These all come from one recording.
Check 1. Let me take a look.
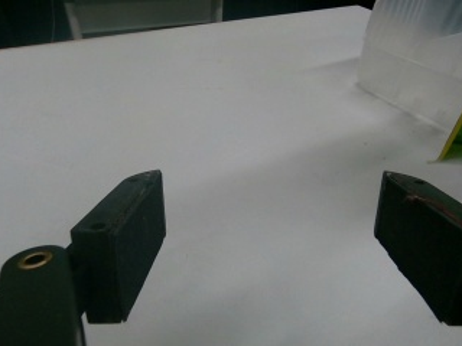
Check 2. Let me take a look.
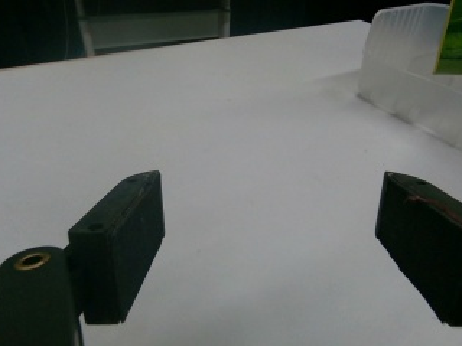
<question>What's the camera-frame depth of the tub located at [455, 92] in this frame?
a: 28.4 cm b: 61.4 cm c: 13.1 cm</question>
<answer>a</answer>
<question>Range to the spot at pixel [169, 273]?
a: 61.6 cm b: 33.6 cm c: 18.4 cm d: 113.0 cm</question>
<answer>c</answer>
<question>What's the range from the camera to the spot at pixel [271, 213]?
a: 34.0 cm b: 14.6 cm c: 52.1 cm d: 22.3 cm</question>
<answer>d</answer>
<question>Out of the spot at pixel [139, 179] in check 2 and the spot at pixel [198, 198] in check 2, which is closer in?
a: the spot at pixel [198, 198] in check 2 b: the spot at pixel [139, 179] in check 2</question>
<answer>b</answer>
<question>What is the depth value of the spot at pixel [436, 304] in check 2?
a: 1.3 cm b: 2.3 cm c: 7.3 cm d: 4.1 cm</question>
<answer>c</answer>
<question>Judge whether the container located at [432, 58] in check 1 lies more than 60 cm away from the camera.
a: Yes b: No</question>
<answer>b</answer>
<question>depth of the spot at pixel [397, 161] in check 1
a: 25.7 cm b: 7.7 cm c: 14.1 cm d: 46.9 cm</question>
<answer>a</answer>
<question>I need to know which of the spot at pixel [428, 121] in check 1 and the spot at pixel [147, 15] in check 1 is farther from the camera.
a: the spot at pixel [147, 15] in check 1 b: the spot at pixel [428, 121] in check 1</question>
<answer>a</answer>
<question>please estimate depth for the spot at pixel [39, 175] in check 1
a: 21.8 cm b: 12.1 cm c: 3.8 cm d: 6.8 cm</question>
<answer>a</answer>
